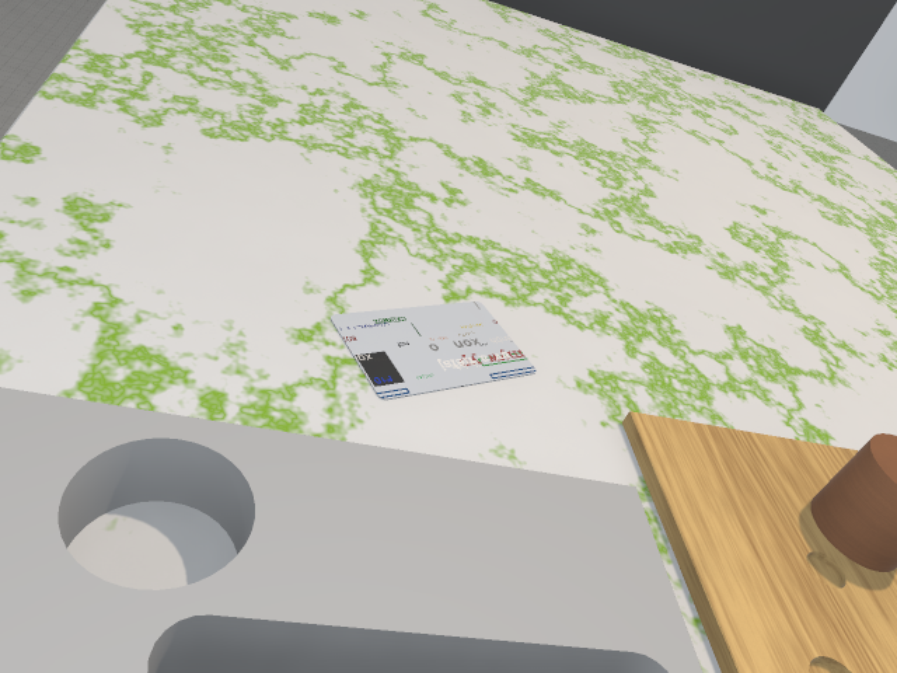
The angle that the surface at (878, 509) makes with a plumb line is 0 degrees.
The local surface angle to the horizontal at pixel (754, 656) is 0 degrees.
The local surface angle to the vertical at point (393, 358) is 90 degrees.
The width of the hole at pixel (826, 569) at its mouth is 0.7 in.
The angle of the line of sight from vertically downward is 55 degrees.
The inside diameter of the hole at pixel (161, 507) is 1.9 in.
